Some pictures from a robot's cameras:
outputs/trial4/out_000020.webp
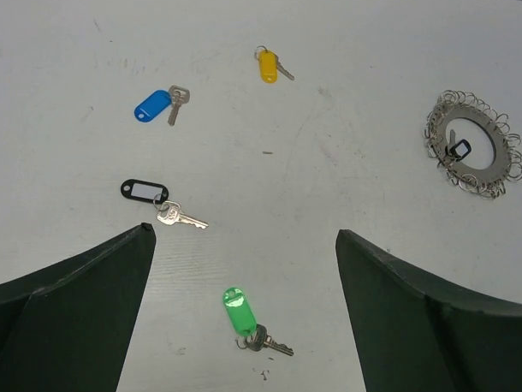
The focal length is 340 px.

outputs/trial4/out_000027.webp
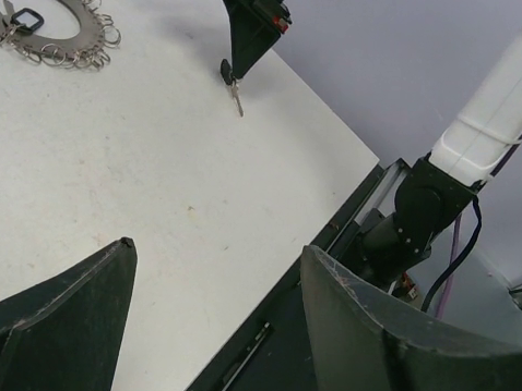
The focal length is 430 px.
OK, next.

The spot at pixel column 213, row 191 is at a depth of 43.3cm.
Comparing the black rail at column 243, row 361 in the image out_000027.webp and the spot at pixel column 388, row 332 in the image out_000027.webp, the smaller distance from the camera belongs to the spot at pixel column 388, row 332 in the image out_000027.webp.
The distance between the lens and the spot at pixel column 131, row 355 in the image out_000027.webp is 28.4cm.
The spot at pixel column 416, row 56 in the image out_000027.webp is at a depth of 69.6cm.
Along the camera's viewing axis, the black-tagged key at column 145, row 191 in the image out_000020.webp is 34.6cm out.
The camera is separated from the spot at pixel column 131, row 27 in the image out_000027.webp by 52.3cm.
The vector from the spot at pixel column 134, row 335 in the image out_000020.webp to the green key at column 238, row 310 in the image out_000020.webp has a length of 9.8cm.
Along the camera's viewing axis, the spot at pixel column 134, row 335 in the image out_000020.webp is 30.3cm out.
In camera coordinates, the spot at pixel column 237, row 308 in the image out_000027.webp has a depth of 36.4cm.
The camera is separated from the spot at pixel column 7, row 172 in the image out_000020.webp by 31.9cm.
